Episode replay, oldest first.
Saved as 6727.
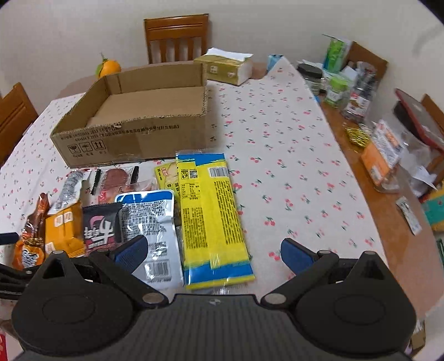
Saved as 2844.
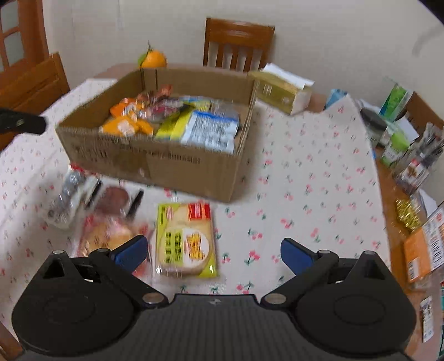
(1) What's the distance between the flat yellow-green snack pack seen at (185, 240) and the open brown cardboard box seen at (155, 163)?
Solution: about 9.0 cm
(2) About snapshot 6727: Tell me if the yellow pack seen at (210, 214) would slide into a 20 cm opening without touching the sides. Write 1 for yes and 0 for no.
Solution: 1
